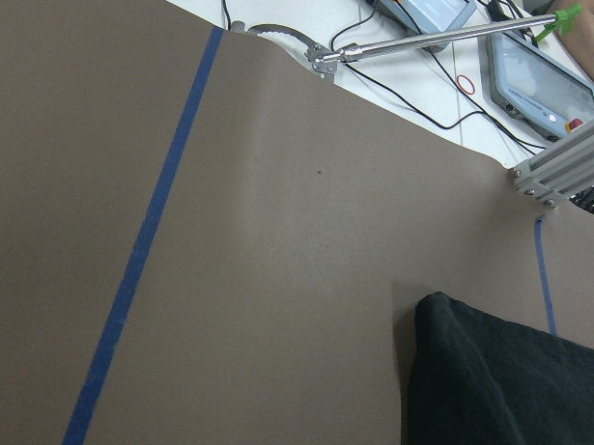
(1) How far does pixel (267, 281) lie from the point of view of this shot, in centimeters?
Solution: 32.7
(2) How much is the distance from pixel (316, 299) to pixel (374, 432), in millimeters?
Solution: 101
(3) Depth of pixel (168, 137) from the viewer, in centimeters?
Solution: 34.1
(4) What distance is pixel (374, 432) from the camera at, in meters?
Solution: 0.316
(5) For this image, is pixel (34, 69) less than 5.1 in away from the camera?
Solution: no
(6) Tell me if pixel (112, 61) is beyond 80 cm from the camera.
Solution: no
